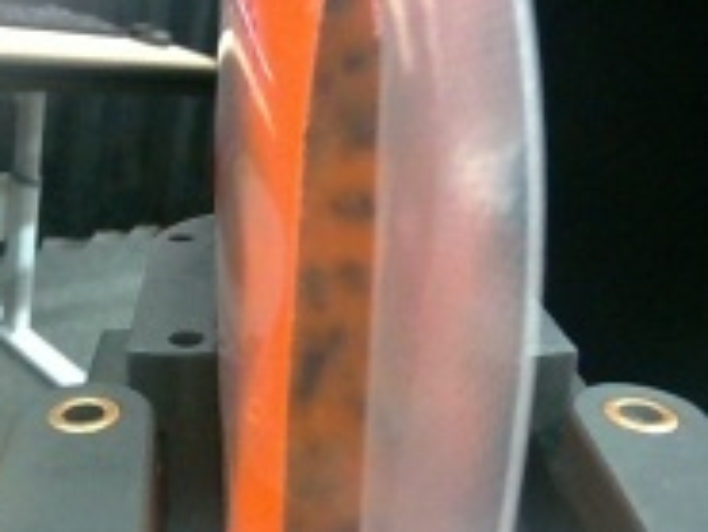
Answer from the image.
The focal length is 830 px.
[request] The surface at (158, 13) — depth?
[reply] 233.7 centimetres
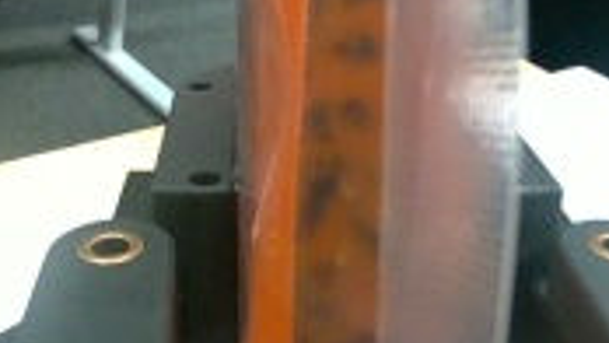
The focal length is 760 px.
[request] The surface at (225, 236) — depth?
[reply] 8.3 centimetres
